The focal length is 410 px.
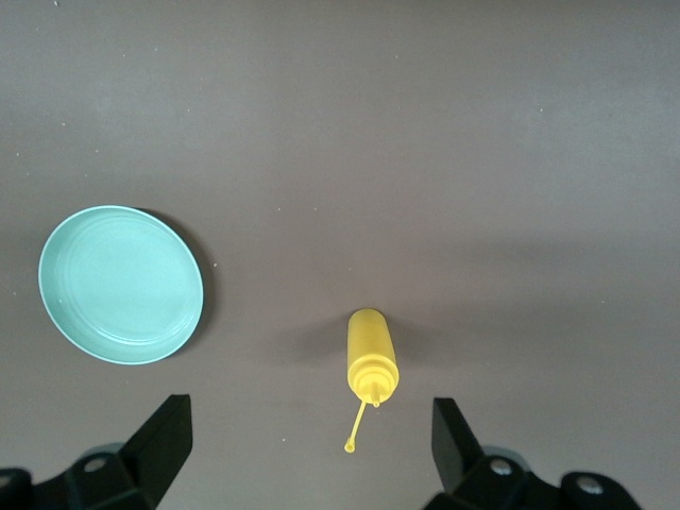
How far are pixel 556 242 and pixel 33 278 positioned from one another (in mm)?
647

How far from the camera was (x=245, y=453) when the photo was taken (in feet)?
1.848

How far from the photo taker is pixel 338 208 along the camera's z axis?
0.485 m

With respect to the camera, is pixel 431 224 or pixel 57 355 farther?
pixel 57 355

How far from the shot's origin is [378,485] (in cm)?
56.9

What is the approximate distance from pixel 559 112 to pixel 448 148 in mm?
127

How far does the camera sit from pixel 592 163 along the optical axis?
1.529 feet

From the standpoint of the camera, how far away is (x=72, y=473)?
102 millimetres

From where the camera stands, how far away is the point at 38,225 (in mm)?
499

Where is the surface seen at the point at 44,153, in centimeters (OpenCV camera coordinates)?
(-35.2, -12.2, 47.9)

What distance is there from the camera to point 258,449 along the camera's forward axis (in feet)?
1.842

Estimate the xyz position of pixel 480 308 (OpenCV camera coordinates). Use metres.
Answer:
(0.170, 0.064, 0.506)

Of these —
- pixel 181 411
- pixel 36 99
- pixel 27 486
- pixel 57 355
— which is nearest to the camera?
pixel 27 486

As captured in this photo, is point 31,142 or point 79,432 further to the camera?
point 79,432

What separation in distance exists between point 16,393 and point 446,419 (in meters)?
0.649

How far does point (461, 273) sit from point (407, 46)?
265mm

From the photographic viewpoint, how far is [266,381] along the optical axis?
53.8 cm
